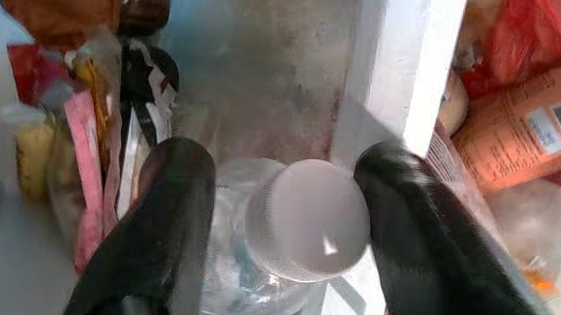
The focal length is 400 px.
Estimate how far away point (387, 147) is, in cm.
10.2
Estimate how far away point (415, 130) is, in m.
0.116
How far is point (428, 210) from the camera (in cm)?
7.0
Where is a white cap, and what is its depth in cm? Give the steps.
Location: (306, 219)
Edge pixels: (246, 220), (368, 220)
Size in pixels = 368 - 246 = 122 px
Physical size ≈ 3.0 cm
Distance = focal length * physical size / size in pixels = 400 * 3.0 / 122 = 9.8 cm
